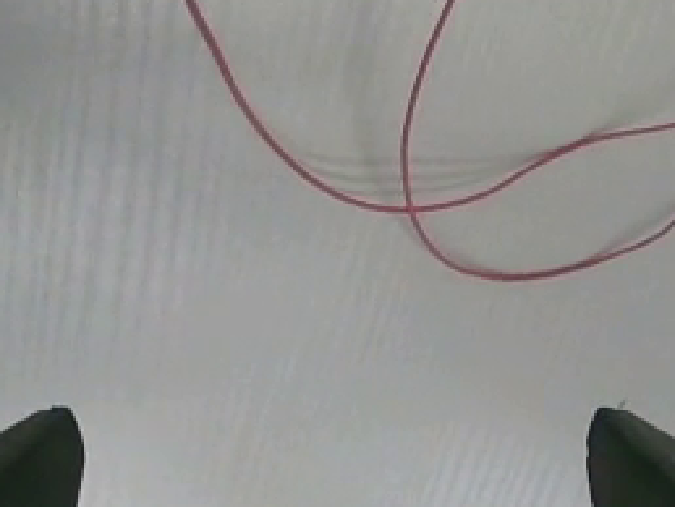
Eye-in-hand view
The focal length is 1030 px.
Along the camera's viewing axis, point (529, 212) is 242 mm out.
Seen from the camera, point (519, 333) lies at a depth of 257 mm.
From the camera's viewpoint, the closer of point (276, 50) and point (605, 126) is point (276, 50).
Point (328, 6) appears at a camera distance of 199 mm.
The actual distance between point (276, 197) and point (529, 212) is close to 66 mm.
The depth of point (276, 197) is 209 mm.
